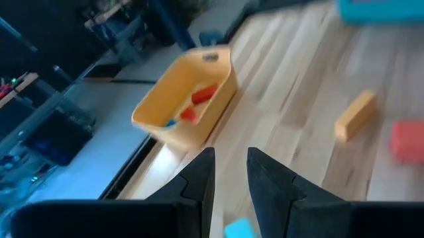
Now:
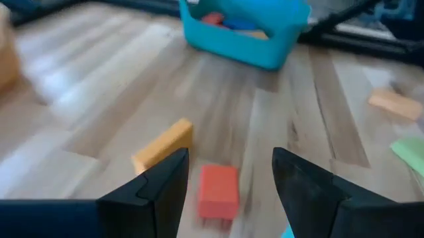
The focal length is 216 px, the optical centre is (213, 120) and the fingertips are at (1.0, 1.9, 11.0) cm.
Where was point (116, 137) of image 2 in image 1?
[311, 113]
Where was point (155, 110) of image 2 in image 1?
[334, 88]
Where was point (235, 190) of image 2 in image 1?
out of view
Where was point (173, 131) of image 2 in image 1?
[360, 101]
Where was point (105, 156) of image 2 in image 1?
[307, 126]
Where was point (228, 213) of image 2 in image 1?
out of view
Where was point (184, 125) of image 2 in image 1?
[368, 95]
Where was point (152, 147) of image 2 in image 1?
[348, 115]
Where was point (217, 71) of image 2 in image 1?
[383, 38]
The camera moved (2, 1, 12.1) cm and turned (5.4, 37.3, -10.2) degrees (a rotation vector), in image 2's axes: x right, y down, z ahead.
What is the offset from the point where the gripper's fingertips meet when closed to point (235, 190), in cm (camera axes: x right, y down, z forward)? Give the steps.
Same point in image 1: out of view, so can't triangulate
Depth: about 15.7 cm
Right of the camera = (x - centre x) * depth / focal length = (235 - 213) * 15.7 / 216 = 1.6 cm
Down from the camera = (y - centre y) * depth / focal length = (190 - 120) * 15.7 / 216 = 5.1 cm
From the fingertips = (right, down, depth) - fingertips = (1.6, 5.1, 15.7) - (1.0, 1.9, 11.0) = (0.6, 3.2, 4.7) cm
Between the fingers? no
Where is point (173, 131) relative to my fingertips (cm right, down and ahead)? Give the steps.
Same point in image 1: (360, 101)
Lens distortion: small, but the parallax is too slight for a reliable depth
Depth: about 19.0 cm
Right of the camera = (x - centre x) * depth / focal length = (173 - 213) * 19.0 / 216 = -3.5 cm
Down from the camera = (y - centre y) * depth / focal length = (131 - 120) * 19.0 / 216 = 1.0 cm
From the fingertips = (right, down, depth) - fingertips = (-3.5, 1.0, 19.0) - (1.0, 1.9, 11.0) = (-4.5, -0.9, 8.0) cm
Between the fingers? no
